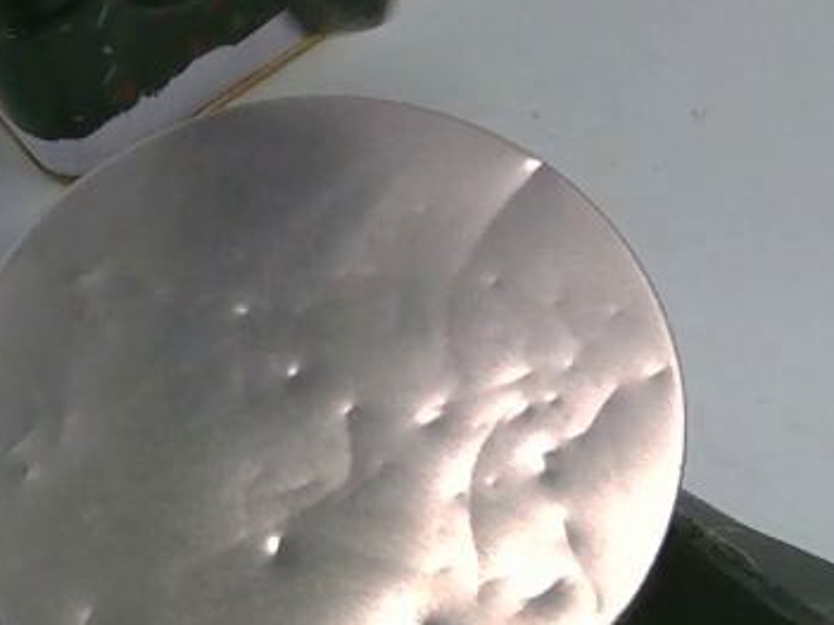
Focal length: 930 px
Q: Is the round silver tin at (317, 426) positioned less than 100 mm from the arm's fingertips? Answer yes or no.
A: yes
